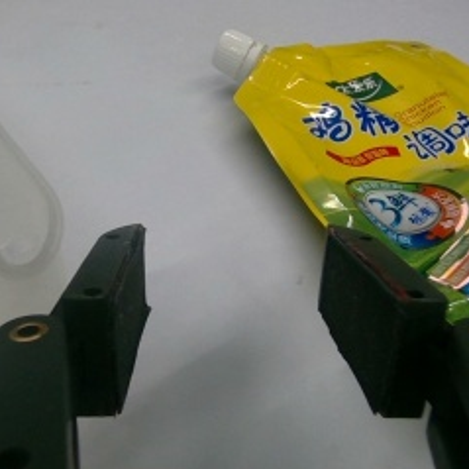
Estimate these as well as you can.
**For the white screw cap, is its width over 30 millimeters? Reply YES or NO.**
NO.

**camera to the white screw cap distance pls
(in mm)**
Approx. 200 millimeters.

